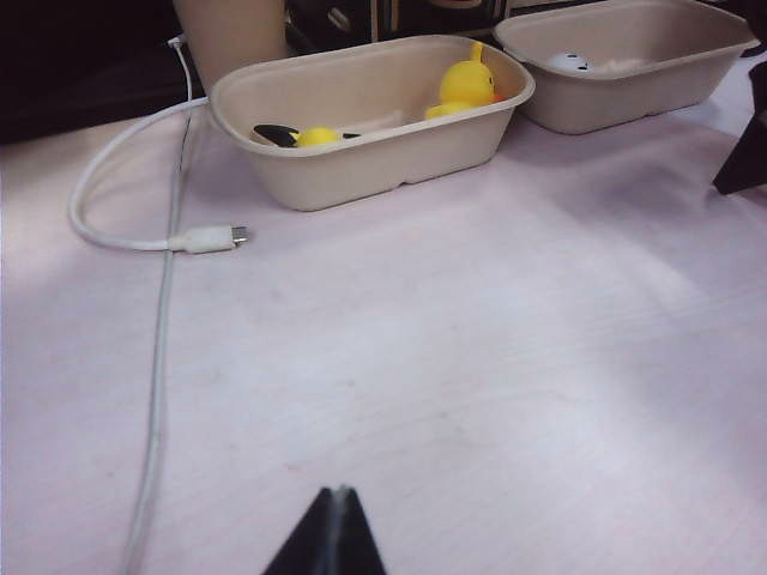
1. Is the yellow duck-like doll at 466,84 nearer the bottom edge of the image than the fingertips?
No.
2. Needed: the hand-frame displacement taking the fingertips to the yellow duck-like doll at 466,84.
Travel 2.0 in to the right, 1.1 in up and 11.3 in forward.
